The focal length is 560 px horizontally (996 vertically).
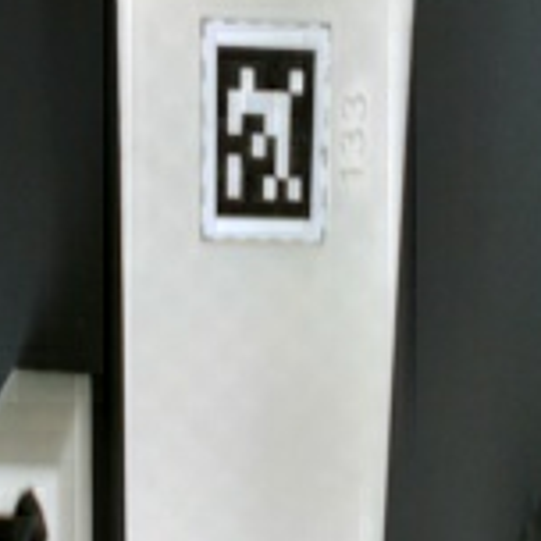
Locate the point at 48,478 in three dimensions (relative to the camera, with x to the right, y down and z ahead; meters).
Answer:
(-0.049, 0.026, 0.123)

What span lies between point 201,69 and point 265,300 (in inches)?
1.20

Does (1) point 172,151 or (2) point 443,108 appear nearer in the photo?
(1) point 172,151

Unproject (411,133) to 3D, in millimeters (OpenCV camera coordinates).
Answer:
(37, -20, 148)

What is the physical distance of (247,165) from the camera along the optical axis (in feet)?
0.380

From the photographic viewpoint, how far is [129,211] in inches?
4.53

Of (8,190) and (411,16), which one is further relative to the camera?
(8,190)

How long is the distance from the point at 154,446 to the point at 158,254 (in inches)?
0.96

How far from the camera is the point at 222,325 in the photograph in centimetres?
12.0

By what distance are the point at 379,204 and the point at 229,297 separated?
1.32 inches

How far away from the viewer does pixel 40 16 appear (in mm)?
137

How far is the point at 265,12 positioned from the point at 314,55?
0.011m

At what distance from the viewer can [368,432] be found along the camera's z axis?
0.127 metres

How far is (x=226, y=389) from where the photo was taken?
122mm

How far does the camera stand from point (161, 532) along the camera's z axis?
126 millimetres

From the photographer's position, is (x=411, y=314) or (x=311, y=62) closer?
(x=311, y=62)

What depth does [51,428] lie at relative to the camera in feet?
0.436

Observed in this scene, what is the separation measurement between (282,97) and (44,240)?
7.1 centimetres

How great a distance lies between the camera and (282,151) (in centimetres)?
11.6

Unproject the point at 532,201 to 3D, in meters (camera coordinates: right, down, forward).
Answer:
(0.070, -0.011, 0.154)
